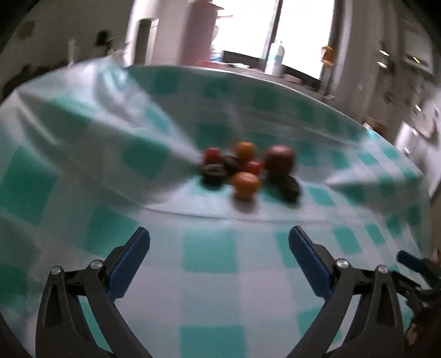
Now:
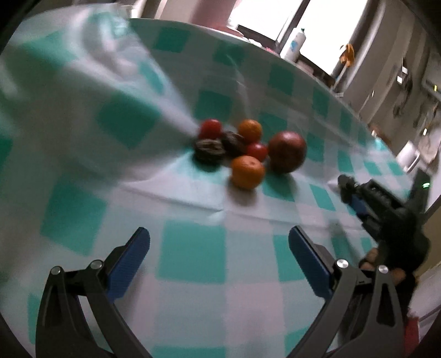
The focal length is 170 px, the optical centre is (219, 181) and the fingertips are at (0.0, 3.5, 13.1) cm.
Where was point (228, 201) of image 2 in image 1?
[233, 210]
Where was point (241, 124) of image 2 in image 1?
[236, 147]
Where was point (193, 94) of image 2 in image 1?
[193, 129]
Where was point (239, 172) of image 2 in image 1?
[239, 186]
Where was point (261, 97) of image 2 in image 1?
[250, 120]
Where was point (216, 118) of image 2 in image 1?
[215, 145]
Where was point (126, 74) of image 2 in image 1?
[136, 120]
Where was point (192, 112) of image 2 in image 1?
[195, 143]
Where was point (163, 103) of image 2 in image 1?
[170, 141]
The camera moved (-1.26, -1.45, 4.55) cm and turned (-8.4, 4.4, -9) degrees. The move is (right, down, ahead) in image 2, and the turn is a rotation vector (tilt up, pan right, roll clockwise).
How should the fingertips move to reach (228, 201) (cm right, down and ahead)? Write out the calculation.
In image 1: (233, 210)
Lens distortion: small
Without the rotation = (233, 210) rotated by (8.4, -4.4, 9) degrees = (217, 186)
Shift in y = 186 − 201 = -15 px
Pixels from centre = 186 − 181 = 5 px
Depth = (focal length × move down − pixels from centre × move ahead) / shift = (170 × (-1.45) − 5 × 4.55) / (-15) = (-246.5 − 22.75) / (-15) = -269.25 / (-15) = 17.9 cm
Right of the camera = (x − centre x) × depth / focal length = (228 − 219) × 17.9 / 170 = 0.9 cm
Down from the camera = (y − centre y) × depth / focal length = (201 − 181) × 17.9 / 170 = 2.1 cm
From the fingertips = (right, down, depth) − fingertips = (0.9, 2.1, 17.9) − (0.0, 3.5, 13.1) = (0.9, -1.4, 4.8) cm
Between the fingers? no
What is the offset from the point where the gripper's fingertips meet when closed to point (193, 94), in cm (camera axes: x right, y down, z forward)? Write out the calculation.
In image 1: (193, 129)
Lens distortion: too large to triangulate
Depth ≈ 24.6 cm
Right of the camera ≈ -4.2 cm
Down from the camera ≈ -13.9 cm
From the fingertips = (right, down, depth) − fingertips = (-4.2, -13.9, 24.6) − (0.0, 3.5, 13.1) = (-4.2, -17.4, 11.5) cm
Between the fingers? no
